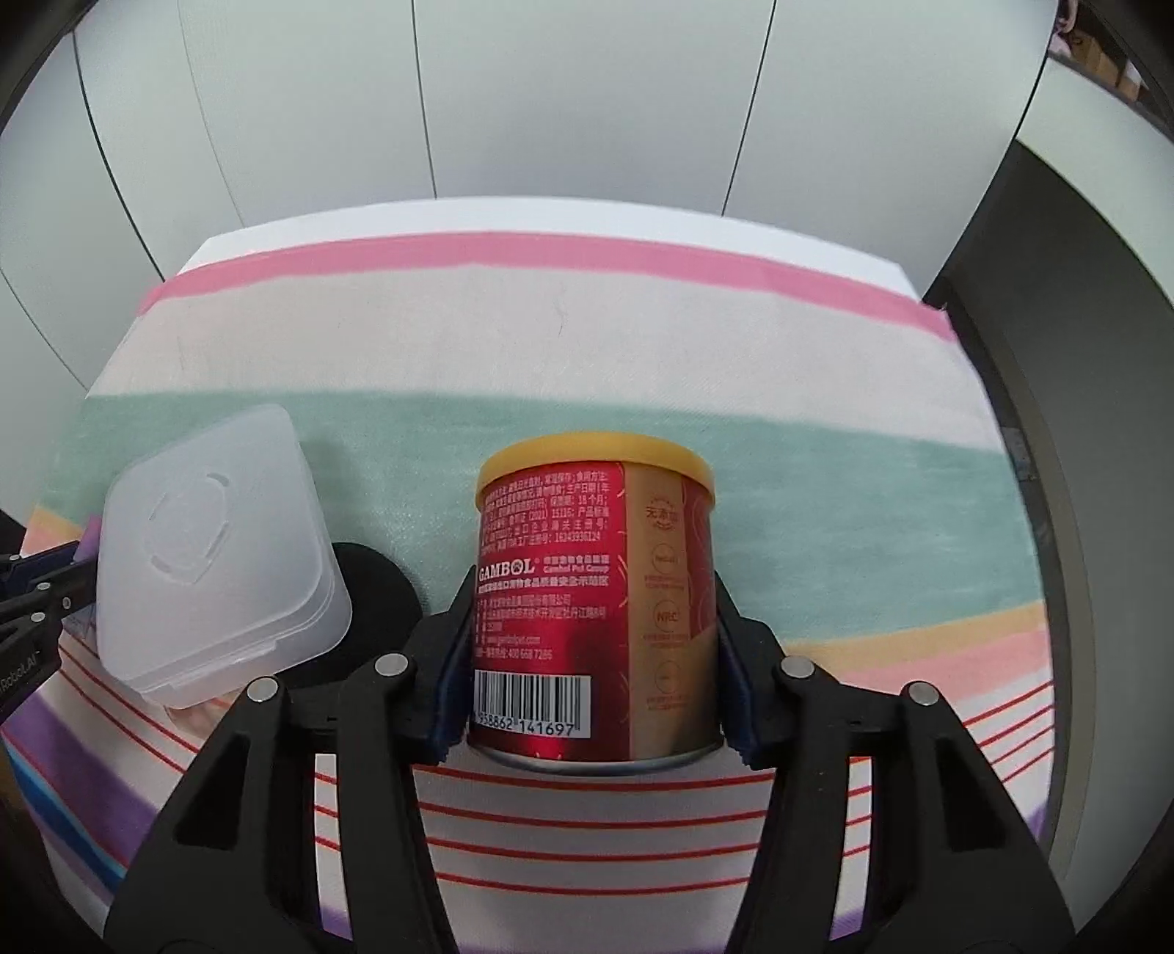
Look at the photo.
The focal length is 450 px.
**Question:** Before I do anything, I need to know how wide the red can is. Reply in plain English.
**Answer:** My estimate is 50 mm.

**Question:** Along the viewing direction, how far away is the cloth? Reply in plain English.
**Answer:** Roughly 168 mm.

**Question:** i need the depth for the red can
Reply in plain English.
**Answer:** About 79 mm.

